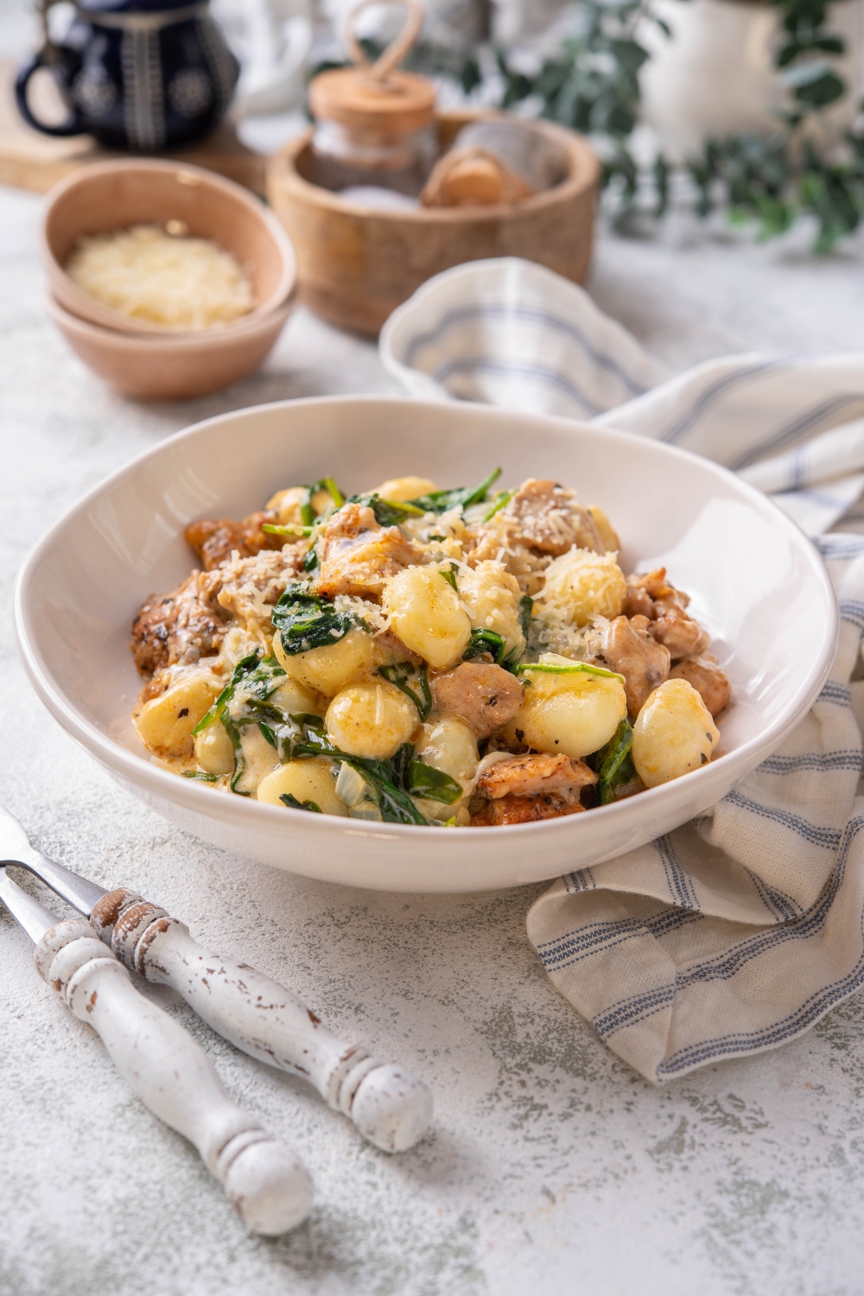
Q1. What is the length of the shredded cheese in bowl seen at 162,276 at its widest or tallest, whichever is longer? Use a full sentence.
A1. Tip to tip, the shredded cheese in bowl seen at 162,276 measures about 6.9 centimetres.

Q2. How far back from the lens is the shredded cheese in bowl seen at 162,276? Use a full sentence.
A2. The estimated depth of the shredded cheese in bowl seen at 162,276 from the camera is 64.8 centimetres.

